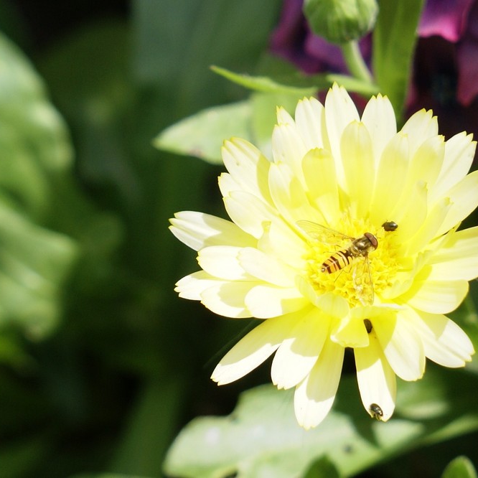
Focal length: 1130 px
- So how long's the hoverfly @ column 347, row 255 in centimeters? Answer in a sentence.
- Along its longest axis, the hoverfly @ column 347, row 255 measures 1.7 cm.
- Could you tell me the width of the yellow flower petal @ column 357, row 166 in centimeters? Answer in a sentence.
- The real-world width of the yellow flower petal @ column 357, row 166 is close to 0.5 cm.
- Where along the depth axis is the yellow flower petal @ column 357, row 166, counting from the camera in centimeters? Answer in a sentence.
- The yellow flower petal @ column 357, row 166 is at a depth of 18.2 cm.
